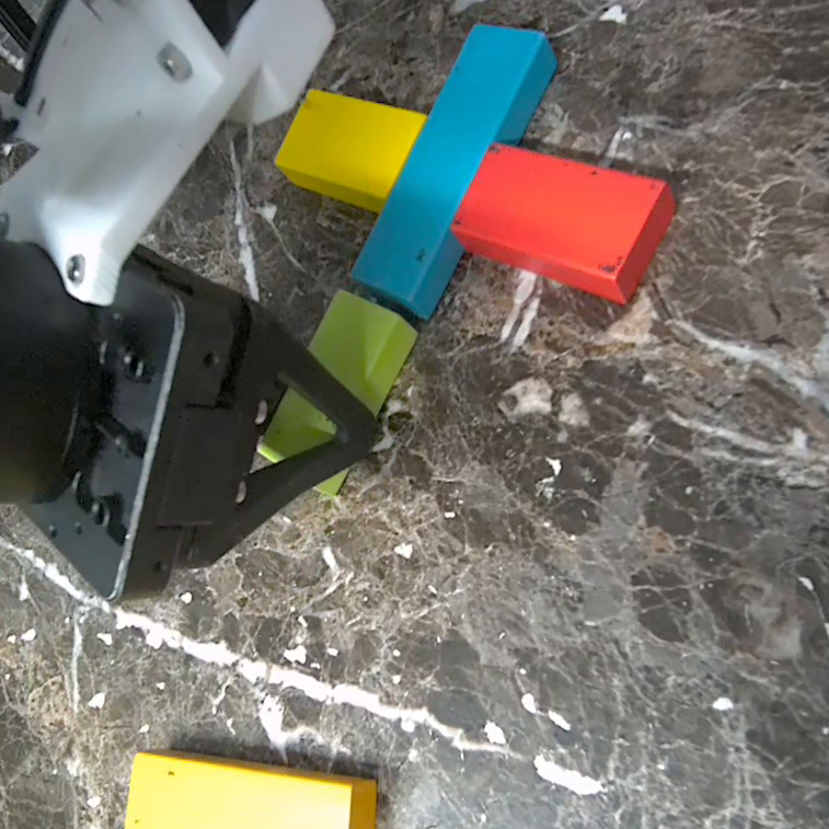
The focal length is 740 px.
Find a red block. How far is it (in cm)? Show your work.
Location: (565, 220)
Edge pixels: (472, 185), (657, 248)
Size in pixels = √((657 - 472)² + (248 - 185)²) = 195 px
True size ≈ 6.1 cm
Depth = focal length · true size / size in pixels = 740 · 6.1 / 195 = 23.1 cm
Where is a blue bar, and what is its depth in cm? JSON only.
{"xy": [499, 79], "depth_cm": 23.8}
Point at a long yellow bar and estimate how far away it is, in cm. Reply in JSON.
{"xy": [258, 822], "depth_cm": 22.5}
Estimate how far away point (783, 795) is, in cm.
17.3
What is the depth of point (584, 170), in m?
0.216
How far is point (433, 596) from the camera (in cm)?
22.9
